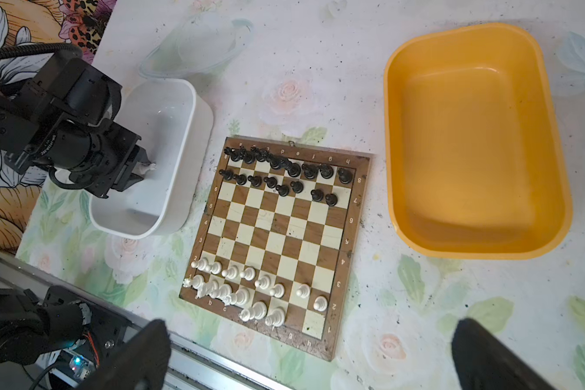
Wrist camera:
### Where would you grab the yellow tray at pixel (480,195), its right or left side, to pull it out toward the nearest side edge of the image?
right

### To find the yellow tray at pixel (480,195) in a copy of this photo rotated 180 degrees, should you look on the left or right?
left

